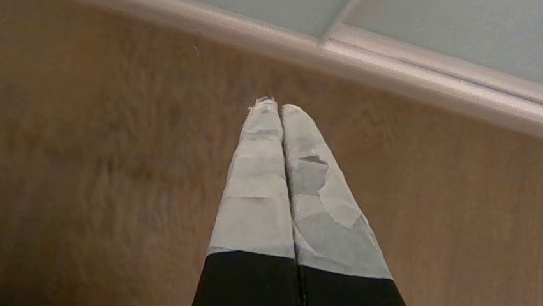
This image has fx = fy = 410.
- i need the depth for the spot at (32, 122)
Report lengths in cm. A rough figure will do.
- 69 centimeters
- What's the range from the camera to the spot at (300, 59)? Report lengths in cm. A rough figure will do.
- 79 centimeters
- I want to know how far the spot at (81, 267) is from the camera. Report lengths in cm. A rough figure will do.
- 67 centimeters
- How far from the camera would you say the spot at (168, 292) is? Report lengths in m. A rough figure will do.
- 0.69 meters
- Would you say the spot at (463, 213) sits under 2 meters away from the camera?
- yes
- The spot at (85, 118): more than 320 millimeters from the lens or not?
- yes
